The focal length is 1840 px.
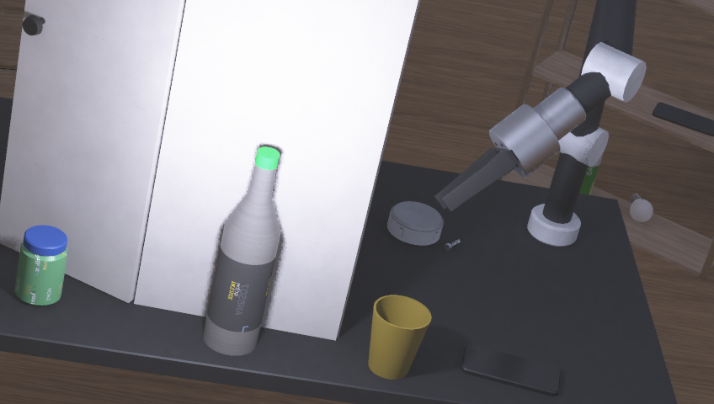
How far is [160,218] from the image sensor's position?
2.497 meters

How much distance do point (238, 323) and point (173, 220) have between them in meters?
0.166

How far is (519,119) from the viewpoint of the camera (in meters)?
2.517

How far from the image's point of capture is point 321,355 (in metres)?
2.553

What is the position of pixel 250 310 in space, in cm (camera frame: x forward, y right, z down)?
(247.7, -14.4, 14.6)

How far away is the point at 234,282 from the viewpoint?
2.451m

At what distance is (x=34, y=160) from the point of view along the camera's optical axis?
2.536 m

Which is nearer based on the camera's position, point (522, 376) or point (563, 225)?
point (522, 376)

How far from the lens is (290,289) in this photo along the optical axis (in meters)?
2.551

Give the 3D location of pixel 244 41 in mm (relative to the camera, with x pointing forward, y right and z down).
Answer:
(2362, -145, -206)

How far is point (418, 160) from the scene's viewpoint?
4501 millimetres

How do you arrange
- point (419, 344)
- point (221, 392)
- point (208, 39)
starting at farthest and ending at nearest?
point (221, 392) > point (419, 344) > point (208, 39)

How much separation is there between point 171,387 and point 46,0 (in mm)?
1257

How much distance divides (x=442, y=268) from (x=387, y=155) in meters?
1.689

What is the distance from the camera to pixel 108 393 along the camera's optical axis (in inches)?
136.12

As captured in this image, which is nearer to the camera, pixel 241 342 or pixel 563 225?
pixel 241 342

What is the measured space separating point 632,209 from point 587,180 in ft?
0.429
